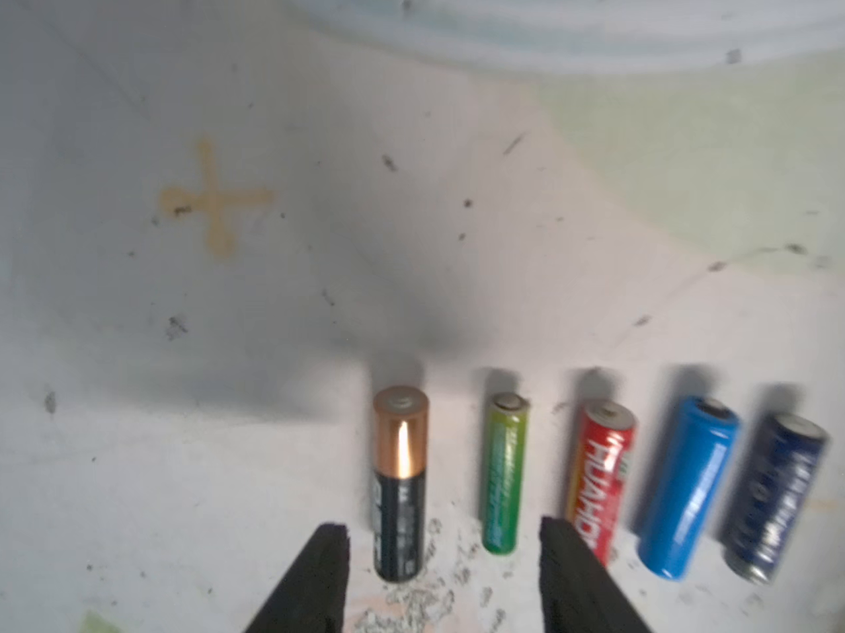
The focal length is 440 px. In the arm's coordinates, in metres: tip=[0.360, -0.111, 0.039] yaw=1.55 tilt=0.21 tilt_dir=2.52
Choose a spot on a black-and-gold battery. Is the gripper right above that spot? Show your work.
Black-and-gold battery: pixel (399, 484)
Going straight down, the gripper lands at: (433, 440)
Error right in the image ≈ -0.009 m
Error up in the image ≈ -0.001 m
Image right, in the arm's axes = (cos(yaw), sin(yaw)) = (cos(1.55), sin(1.55)) = (0.021, 1.000)
Image up, in the arm's axes = (-sin(yaw), cos(yaw)) = (-1.000, 0.021)
Move = error right · image right + error up · image up = -0.009 · (0.021, 1.000) + (-0.001) · (-1.000, 0.021) = (0.001, -0.009) m
Target = tip + move = (0.360, -0.111) + (0.001, -0.009) = (0.361, -0.120) m
Length of the move = √(0.001² + (-0.009)²) = 0.009 m
Lined up (within 0.02 m)? 0.009 < 0.02, so yes
